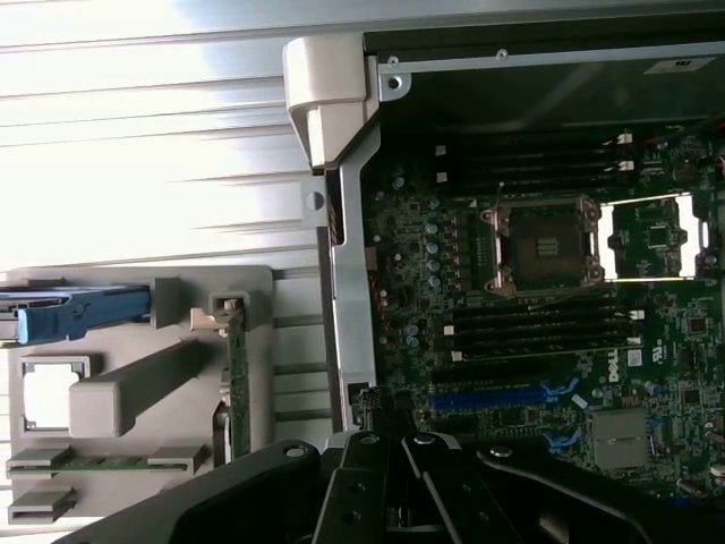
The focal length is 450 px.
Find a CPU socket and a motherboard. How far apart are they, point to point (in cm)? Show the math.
CPU socket: at (545, 246), depth ≈ 35.0 cm
Motherboard: at (545, 274), depth ≈ 35.1 cm
Offset in the image plane ≈ 2.2 cm
Depth offset = 35.1 - 35.0 = 0.1 cm
Straight-line distance = sqrt(offset in the image plane^2 + depth offset^2) = sqrt(2.2^2 + 0.1^2) = 2.2 cm
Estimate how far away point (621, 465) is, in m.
0.353
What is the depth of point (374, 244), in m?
0.348
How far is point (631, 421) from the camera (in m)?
0.353
